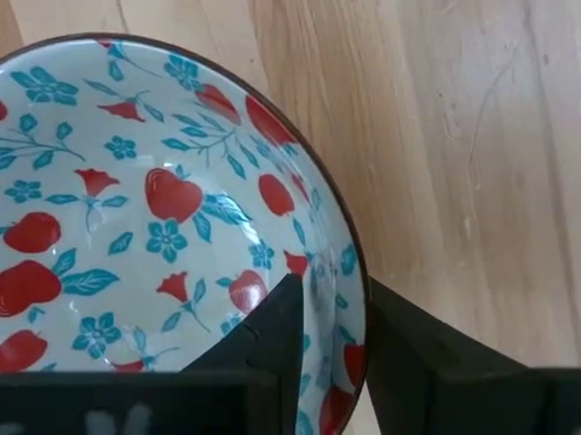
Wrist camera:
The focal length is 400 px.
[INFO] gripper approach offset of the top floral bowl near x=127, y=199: 4 centimetres
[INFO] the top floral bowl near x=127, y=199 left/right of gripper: left
